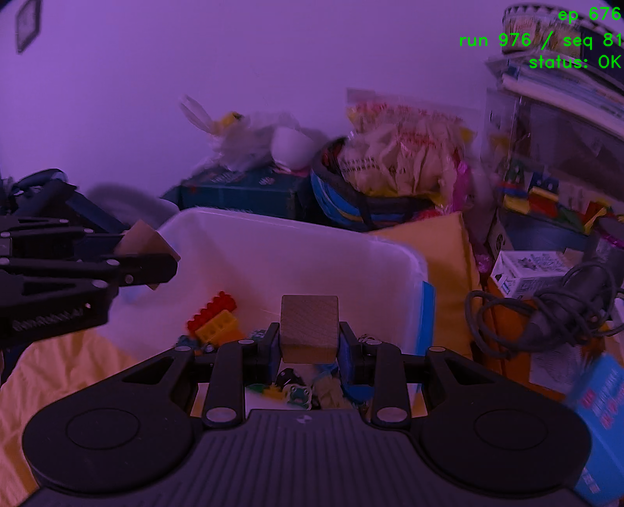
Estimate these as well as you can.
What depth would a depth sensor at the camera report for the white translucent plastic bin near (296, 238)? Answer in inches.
11.3
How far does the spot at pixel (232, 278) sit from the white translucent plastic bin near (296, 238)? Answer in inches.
4.7
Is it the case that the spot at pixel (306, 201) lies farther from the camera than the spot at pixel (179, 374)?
Yes.
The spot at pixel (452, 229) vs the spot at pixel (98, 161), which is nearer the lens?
spot at pixel (452, 229)
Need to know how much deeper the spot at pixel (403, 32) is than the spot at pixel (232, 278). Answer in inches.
2.2
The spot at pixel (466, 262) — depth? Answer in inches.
13.2
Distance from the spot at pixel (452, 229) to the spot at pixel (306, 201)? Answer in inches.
10.6
